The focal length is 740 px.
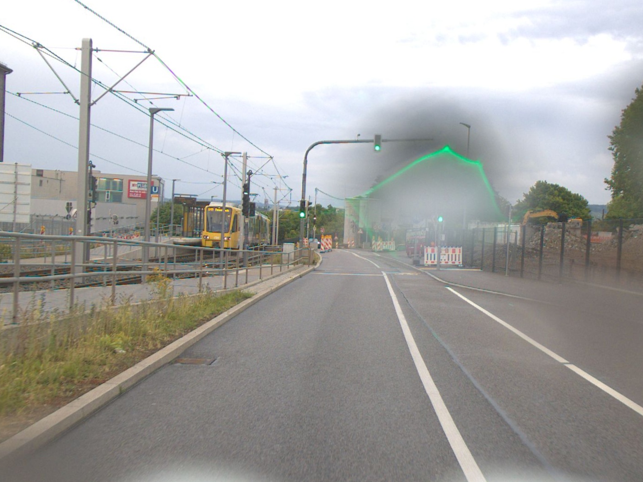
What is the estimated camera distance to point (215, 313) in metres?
13.5

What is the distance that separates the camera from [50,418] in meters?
5.85

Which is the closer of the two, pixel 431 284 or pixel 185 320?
pixel 185 320

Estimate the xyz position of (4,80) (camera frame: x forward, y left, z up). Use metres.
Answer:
(75.05, 31.28, 15.09)

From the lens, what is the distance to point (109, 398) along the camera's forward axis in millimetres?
6800

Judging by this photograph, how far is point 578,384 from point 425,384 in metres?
1.66

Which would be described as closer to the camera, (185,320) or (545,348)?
(545,348)

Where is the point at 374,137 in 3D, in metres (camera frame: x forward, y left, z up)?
(41.14, -2.91, 5.50)

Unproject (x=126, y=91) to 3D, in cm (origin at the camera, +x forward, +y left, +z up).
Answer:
(2431, 629, 461)

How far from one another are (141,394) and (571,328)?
8105mm

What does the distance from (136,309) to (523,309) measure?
28.8ft

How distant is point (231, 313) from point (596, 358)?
671cm

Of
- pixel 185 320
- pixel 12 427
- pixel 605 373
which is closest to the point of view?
pixel 12 427

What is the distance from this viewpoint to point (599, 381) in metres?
7.91

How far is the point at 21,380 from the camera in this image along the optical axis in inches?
258

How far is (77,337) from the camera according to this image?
8.79m

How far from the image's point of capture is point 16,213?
1585 inches

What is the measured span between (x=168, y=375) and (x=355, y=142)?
3402 cm

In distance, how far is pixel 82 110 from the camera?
24218 millimetres

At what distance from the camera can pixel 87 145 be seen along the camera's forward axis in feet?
79.9

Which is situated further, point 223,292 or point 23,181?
point 23,181

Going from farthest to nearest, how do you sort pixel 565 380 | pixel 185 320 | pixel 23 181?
pixel 23 181
pixel 185 320
pixel 565 380

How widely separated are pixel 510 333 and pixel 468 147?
33.0 metres
